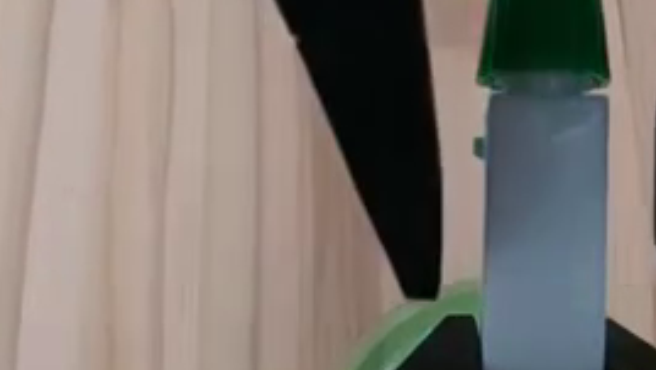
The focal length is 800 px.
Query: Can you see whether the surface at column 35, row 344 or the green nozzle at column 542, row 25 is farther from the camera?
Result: The surface at column 35, row 344
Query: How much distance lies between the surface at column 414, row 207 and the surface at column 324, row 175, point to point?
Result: About 26.1cm
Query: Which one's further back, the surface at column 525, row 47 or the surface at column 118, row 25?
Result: The surface at column 118, row 25
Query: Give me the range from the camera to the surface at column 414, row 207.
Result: About 8.0cm
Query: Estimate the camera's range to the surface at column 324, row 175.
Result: About 34.1cm
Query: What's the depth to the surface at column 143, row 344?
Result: About 32.7cm
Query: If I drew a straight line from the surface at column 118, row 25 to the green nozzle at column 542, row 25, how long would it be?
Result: About 31.7cm
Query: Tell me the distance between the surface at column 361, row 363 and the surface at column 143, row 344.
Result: About 8.7cm
